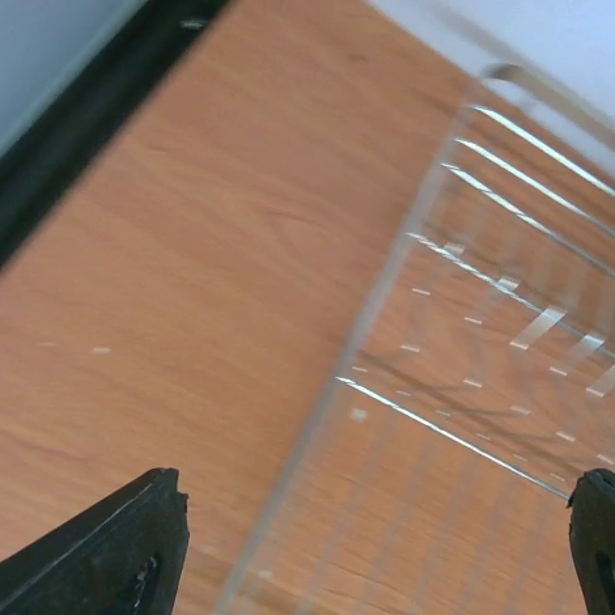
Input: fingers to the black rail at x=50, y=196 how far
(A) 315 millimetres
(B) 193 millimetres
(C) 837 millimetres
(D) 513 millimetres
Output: (A) 315 millimetres
